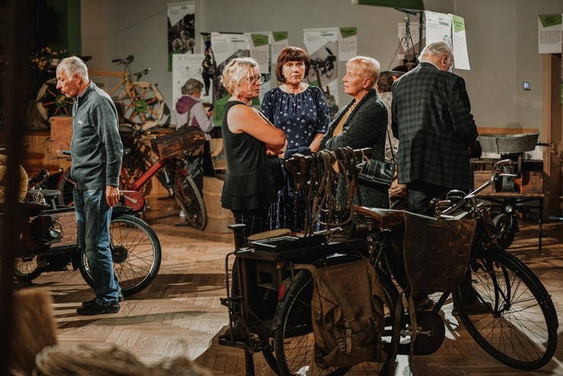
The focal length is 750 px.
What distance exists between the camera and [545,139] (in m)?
9.06

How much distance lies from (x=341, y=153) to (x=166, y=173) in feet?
21.5

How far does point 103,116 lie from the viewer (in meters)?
4.38

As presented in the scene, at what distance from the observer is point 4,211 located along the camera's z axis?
0.99 m

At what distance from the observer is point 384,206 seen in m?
4.07

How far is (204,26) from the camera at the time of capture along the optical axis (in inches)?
426

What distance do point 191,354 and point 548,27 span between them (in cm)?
664

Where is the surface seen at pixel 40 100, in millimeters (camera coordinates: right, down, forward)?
(-3459, -1262, 10703)

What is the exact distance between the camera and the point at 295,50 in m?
4.59

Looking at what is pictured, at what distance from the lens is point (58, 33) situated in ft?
38.8

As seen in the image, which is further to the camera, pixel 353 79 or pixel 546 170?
pixel 546 170

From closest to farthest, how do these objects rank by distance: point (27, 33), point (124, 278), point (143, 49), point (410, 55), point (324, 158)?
1. point (27, 33)
2. point (324, 158)
3. point (124, 278)
4. point (410, 55)
5. point (143, 49)

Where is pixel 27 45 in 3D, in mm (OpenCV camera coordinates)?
(-325, -183, 955)

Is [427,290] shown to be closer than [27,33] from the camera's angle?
No

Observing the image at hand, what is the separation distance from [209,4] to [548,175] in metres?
5.28

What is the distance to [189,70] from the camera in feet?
33.7

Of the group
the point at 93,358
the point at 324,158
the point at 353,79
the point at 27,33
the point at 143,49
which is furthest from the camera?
the point at 143,49

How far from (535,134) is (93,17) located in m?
7.62

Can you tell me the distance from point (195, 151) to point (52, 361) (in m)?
7.36

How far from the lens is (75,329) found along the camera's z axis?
4281 millimetres

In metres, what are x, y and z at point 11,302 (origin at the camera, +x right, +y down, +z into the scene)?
(-0.37, 0.16, 1.03)

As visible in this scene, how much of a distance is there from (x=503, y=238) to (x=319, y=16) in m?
5.55

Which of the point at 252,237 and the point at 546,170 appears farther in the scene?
the point at 546,170
